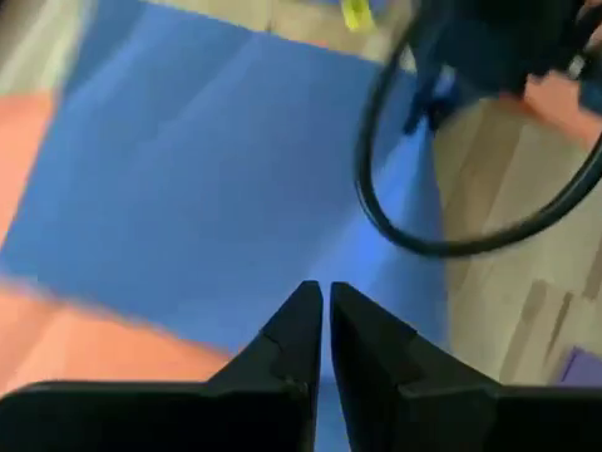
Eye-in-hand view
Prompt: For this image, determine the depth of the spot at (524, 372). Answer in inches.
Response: I'd say 11.1 inches.

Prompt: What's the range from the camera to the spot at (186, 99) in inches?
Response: The depth is 12.3 inches.

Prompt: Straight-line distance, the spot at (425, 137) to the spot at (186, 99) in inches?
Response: About 7.3 inches.

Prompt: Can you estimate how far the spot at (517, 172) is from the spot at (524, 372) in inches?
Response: It's about 5.6 inches.

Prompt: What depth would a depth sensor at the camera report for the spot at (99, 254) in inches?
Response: 11.3 inches from the camera.

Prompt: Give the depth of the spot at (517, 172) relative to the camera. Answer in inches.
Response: 12.2 inches.

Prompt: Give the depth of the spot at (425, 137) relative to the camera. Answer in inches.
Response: That's 12.3 inches.

